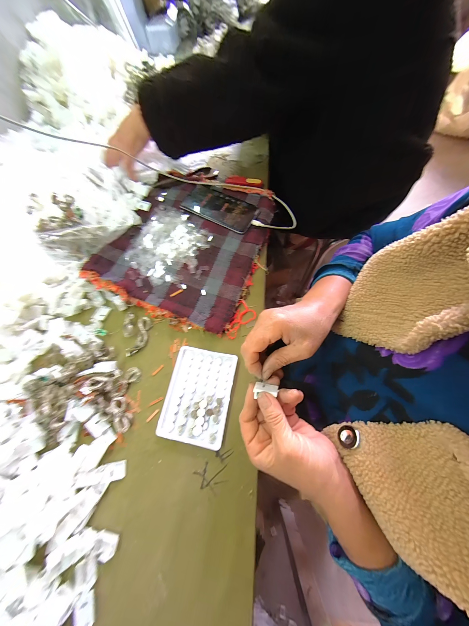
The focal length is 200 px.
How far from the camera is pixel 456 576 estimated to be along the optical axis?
0.13 meters

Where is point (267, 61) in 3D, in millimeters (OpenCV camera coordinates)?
(56, -432, 349)

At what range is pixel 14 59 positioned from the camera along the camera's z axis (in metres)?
0.52

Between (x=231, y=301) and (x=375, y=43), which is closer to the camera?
(x=231, y=301)

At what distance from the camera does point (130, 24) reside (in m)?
0.74

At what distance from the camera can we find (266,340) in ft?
0.70

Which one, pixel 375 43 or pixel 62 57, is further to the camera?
pixel 62 57

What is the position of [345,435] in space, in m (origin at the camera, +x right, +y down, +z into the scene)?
(0.120, 0.133, 0.221)

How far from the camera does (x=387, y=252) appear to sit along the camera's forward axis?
0.23 meters

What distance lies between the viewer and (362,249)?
1.053ft

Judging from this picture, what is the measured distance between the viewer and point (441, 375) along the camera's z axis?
0.17 metres

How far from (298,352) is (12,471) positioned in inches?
15.71

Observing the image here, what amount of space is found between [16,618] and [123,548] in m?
0.11

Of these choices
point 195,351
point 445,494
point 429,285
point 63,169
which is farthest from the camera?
point 63,169

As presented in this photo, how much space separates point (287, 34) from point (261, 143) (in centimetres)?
18.0

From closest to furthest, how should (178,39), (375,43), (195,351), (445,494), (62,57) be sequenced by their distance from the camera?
(445,494) → (195,351) → (375,43) → (62,57) → (178,39)

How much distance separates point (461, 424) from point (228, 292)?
302mm

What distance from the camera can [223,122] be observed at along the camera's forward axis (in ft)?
1.35

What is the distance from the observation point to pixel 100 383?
0.31 metres

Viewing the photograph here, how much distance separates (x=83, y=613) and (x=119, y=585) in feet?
0.13

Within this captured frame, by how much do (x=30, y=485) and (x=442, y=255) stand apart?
538 mm

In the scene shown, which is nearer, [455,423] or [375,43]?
[455,423]

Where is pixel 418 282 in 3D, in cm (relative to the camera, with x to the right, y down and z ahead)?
(18.9, -3.1, 20.8)
